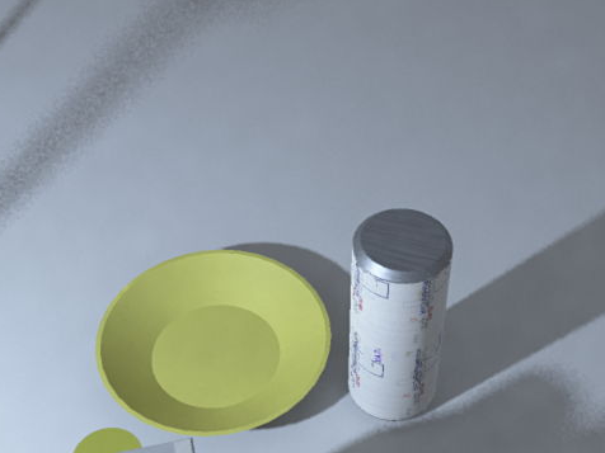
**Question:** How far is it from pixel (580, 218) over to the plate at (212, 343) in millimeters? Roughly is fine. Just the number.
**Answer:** 274

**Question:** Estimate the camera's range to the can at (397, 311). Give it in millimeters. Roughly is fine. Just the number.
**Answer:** 573

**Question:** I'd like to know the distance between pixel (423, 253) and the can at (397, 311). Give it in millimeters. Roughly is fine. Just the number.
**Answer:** 35

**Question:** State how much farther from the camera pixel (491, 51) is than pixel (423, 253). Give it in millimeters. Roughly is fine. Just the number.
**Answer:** 333

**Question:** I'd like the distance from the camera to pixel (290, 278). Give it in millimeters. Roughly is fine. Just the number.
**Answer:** 703

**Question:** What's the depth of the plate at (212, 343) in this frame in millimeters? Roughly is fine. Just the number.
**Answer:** 690

